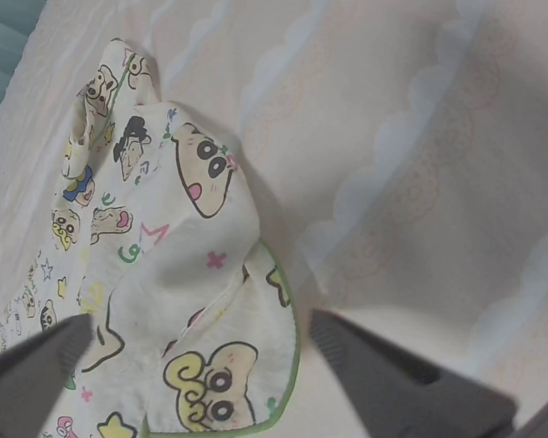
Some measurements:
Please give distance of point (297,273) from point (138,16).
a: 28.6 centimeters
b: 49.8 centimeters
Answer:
a
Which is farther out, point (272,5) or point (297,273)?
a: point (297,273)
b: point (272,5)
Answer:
b
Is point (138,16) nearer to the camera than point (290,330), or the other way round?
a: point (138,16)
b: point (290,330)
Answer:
b
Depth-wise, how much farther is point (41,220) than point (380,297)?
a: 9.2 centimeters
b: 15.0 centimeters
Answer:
b
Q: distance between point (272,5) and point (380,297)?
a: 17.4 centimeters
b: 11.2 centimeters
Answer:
a
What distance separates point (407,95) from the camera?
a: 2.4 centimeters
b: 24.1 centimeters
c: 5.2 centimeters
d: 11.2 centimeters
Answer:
d
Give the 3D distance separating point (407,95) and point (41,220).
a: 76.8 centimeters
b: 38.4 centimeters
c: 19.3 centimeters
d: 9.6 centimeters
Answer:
b
